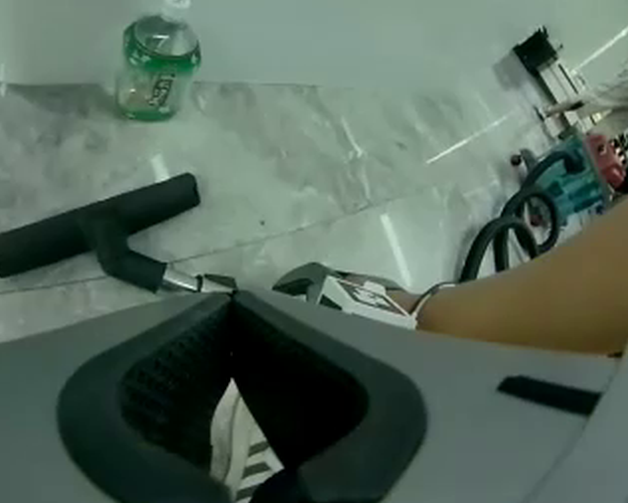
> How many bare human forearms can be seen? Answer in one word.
One
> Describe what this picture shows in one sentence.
Beyond a grey device with a dark opening, a shiny marbled surface holds a clear bottle with a green label, a black T-shaped object and a teal and red item near a black hose, with a person's bare arm reaching in from the right.
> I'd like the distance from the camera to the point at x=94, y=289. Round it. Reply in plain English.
Approximately 31 centimeters.
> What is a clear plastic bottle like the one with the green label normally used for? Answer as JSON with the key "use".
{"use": "holding liquid"}
